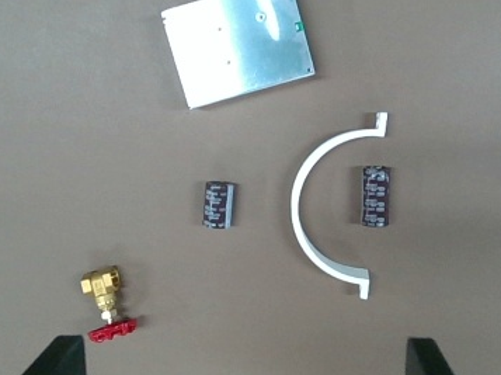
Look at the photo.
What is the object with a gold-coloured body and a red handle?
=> A brass valve.
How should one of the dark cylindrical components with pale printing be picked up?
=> Gently, by the sides of its body.
What left-right shift would put the TCP in line with the flat silver metal plate at pixel [240, 42]? (Unit: cm)
=> It comes to 2.8 centimetres left.
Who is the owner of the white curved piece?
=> The photo does not show who owns the white curved piece.
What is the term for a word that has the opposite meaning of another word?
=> A word with the opposite meaning of another is called an antonym.
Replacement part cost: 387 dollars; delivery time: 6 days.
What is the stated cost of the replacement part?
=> The stated cost of the replacement part is 387 dollars.
